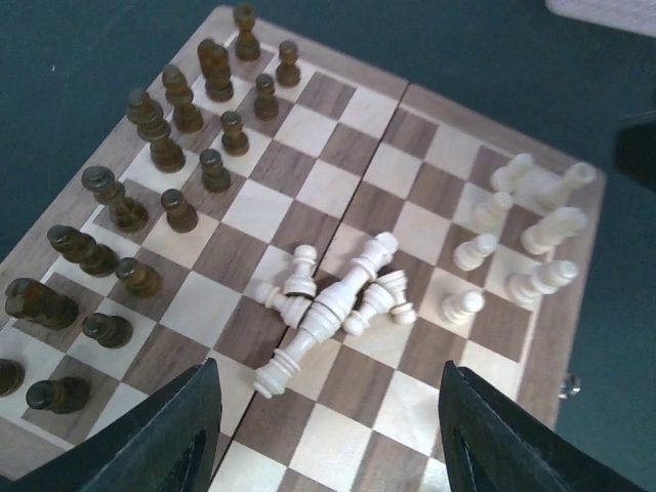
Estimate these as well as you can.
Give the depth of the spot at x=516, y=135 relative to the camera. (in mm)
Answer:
Estimated at 263 millimetres.
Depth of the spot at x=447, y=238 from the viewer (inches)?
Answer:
The spot at x=447, y=238 sits about 9 inches away.
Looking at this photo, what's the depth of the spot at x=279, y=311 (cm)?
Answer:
Depth: 20 centimetres.
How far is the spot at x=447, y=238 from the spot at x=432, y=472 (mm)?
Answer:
That's roughly 121 millimetres.
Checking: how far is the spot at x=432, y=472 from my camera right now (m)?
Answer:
I'd estimate 0.19 metres.
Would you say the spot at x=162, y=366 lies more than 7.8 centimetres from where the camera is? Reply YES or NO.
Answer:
YES
